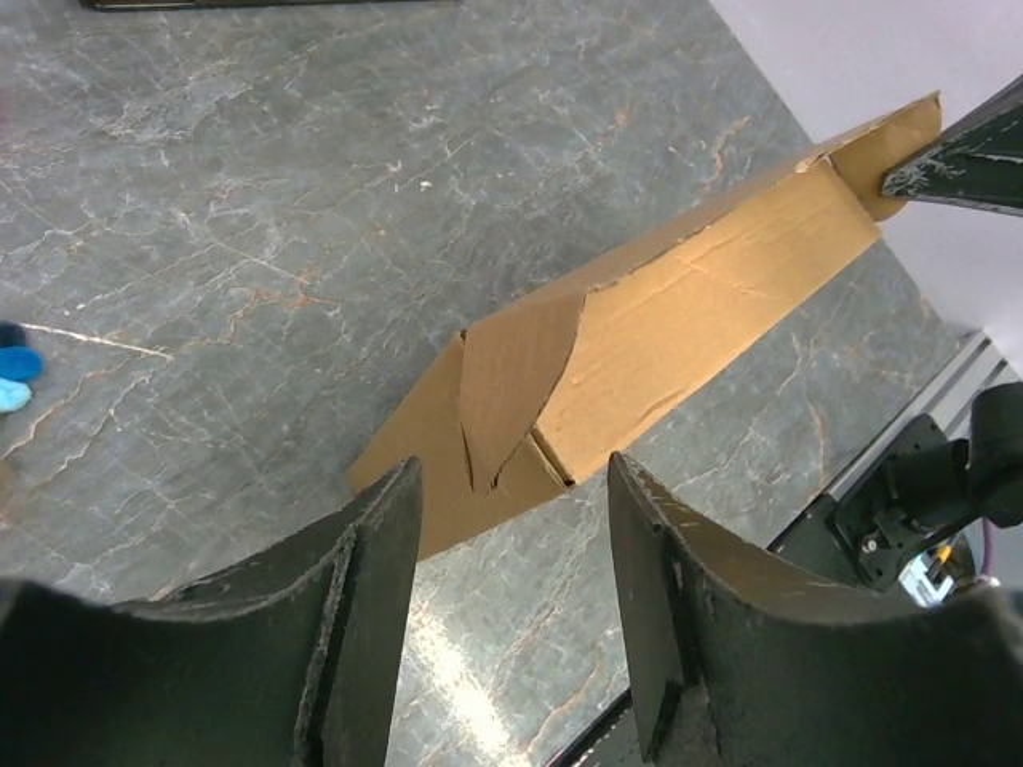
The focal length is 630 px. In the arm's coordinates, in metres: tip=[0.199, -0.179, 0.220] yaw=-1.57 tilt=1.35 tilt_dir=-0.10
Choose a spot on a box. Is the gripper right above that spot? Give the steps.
Box: pixel (549, 387)
Spot straight below the gripper: (350, 584)
Gap right in the image ~ 0.009 m
Gap up in the image ~ 0.021 m
Image right, in the arm's axes = (cos(yaw), sin(yaw)) = (cos(-1.57), sin(-1.57)) = (0.001, -1.000)
Image up, in the arm's axes = (-sin(yaw), cos(yaw)) = (1.000, 0.001)
Move = gap right * image right + gap up * image up = 0.009 * (0.001, -1.000) + 0.021 * (1.000, 0.001) = (0.021, -0.009) m
Target = tip + move = (0.199, -0.179) + (0.021, -0.009) = (0.220, -0.188) m
Distance to move = sqrt(0.021**2 + (-0.009)**2) = 0.023 m
Lined up (within 0.02 m)? 0.023 >= 0.02, so no
